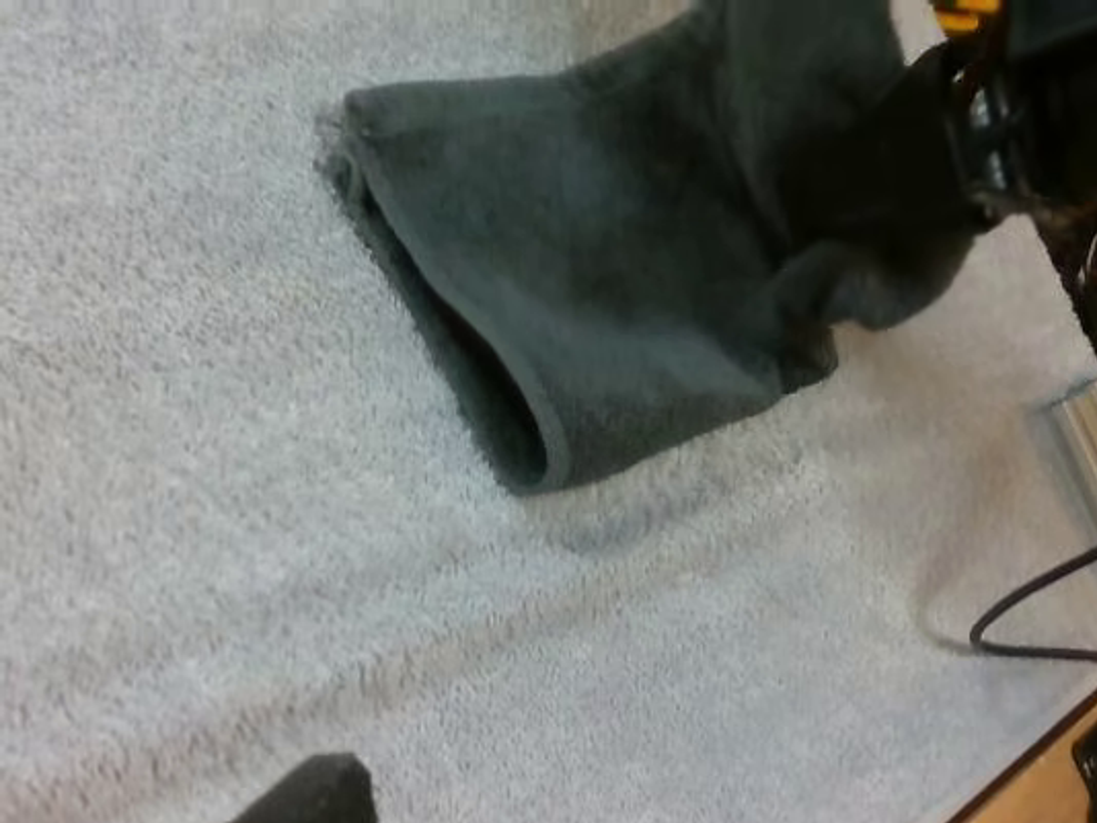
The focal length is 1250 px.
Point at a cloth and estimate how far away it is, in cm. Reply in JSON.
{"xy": [613, 282], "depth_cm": 43.1}
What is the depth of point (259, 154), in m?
0.376
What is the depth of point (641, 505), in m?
0.429
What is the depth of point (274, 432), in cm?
35.0
